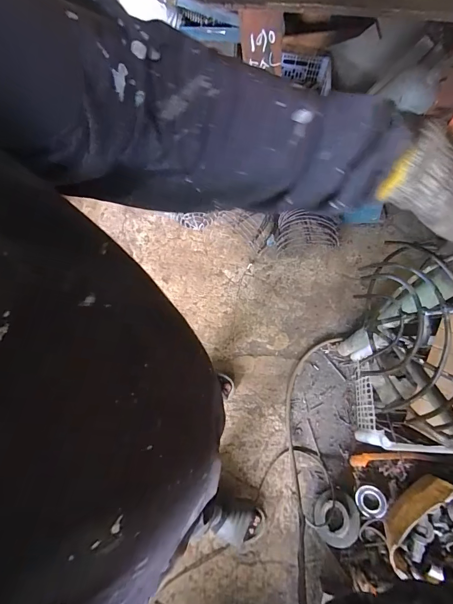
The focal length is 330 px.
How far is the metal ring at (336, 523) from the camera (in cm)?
99.7
